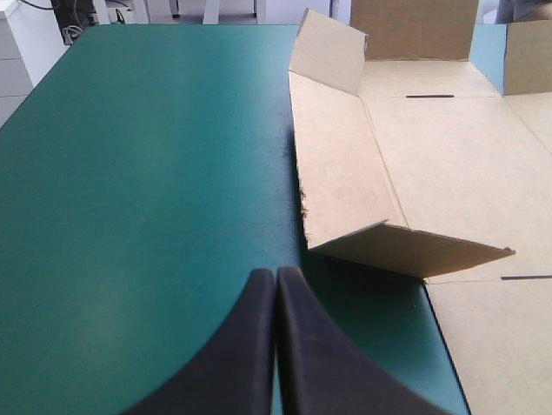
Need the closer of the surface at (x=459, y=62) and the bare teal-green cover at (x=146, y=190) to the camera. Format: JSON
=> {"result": "bare teal-green cover at (x=146, y=190)"}
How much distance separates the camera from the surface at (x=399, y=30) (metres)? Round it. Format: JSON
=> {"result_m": 0.61}
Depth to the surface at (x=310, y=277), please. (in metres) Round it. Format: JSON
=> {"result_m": 0.34}
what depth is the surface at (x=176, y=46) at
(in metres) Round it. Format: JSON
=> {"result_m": 0.65}
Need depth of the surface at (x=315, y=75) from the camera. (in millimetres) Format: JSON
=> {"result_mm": 521}
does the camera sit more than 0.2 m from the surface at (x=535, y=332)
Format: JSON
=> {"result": true}
